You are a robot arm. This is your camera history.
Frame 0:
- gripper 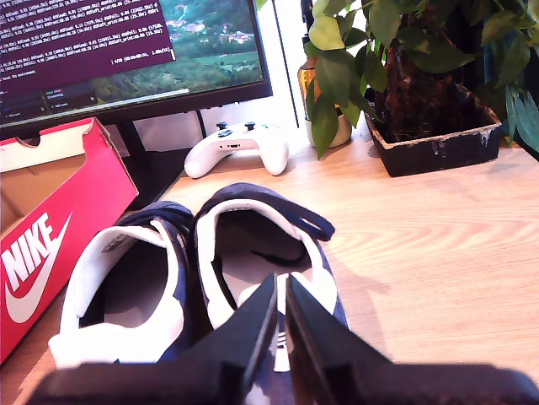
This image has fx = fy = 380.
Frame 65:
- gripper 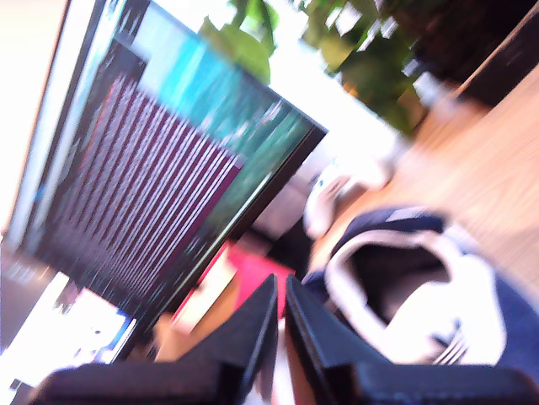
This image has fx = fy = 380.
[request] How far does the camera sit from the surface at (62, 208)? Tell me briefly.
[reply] About 58.8 centimeters from the camera.
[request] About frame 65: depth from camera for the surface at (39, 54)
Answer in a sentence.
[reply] The surface at (39, 54) sits about 44.6 centimeters away.
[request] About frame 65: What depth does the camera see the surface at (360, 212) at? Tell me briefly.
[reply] Roughly 51.6 centimeters.
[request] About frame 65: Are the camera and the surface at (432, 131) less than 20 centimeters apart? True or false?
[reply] False.
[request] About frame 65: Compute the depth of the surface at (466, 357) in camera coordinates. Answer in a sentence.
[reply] It's roughly 17.6 centimeters from the lens.
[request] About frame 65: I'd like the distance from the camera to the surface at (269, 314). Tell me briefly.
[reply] About 10.2 centimeters from the camera.
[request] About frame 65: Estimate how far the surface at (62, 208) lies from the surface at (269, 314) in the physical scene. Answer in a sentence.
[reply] The distance is about 58.4 centimeters.
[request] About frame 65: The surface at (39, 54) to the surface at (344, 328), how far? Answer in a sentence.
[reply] I'd say 49.9 centimeters.
